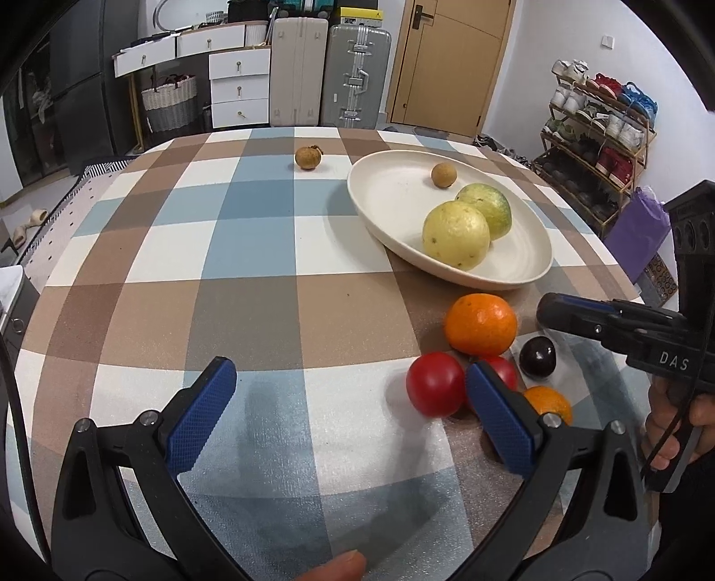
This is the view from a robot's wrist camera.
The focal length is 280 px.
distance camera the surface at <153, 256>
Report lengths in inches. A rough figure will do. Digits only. 7
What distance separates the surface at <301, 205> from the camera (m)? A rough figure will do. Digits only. 0.23
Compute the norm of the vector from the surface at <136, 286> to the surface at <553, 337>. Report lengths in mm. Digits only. 310
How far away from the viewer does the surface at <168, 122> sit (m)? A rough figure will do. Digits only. 1.13
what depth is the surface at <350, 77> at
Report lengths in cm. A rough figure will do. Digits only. 121
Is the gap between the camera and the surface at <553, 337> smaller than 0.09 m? no
